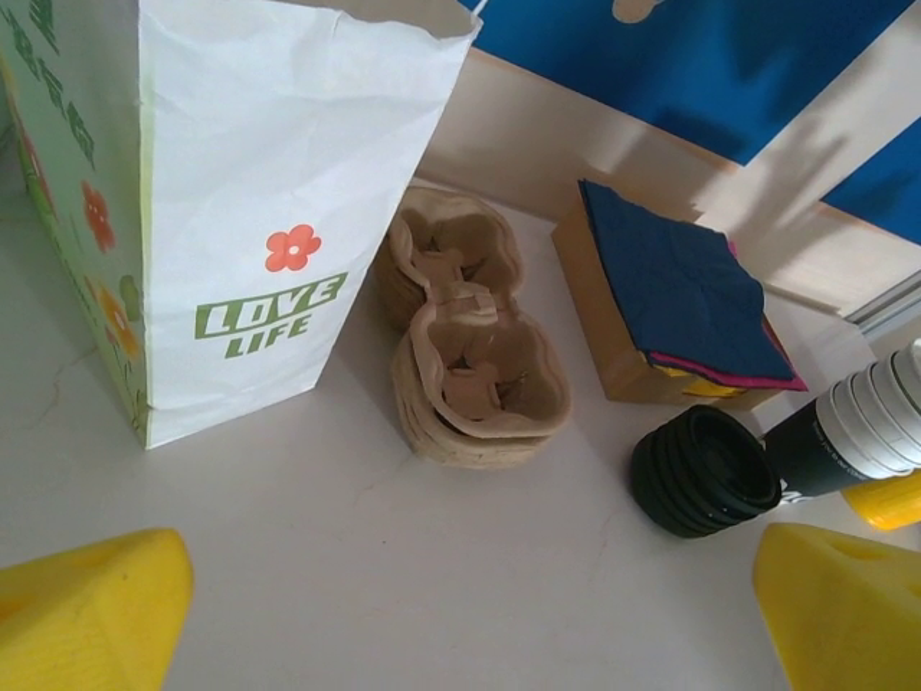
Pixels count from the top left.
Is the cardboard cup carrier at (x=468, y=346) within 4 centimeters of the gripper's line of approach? No.
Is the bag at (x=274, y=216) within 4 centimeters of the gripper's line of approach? No.
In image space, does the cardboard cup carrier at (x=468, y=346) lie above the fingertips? Yes.
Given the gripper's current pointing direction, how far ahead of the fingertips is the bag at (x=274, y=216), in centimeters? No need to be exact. It's 15 centimeters.
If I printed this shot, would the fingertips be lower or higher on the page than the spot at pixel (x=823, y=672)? The fingertips are higher in the shot.
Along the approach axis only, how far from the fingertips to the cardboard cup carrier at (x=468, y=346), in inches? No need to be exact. That'd be 11 inches.
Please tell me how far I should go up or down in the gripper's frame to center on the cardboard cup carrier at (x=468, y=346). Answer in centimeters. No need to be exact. It's 10 centimeters down in the gripper's frame.
